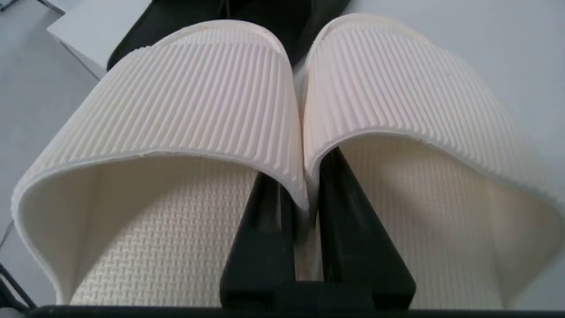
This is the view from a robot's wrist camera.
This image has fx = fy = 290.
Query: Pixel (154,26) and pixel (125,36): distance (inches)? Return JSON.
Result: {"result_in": 1.4}
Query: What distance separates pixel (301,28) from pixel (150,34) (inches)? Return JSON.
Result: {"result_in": 6.8}
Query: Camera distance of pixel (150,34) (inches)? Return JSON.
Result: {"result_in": 12.5}
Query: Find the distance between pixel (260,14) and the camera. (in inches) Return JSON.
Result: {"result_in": 14.4}
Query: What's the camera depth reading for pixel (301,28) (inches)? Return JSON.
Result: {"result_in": 13.7}
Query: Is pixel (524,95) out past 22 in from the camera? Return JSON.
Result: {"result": false}
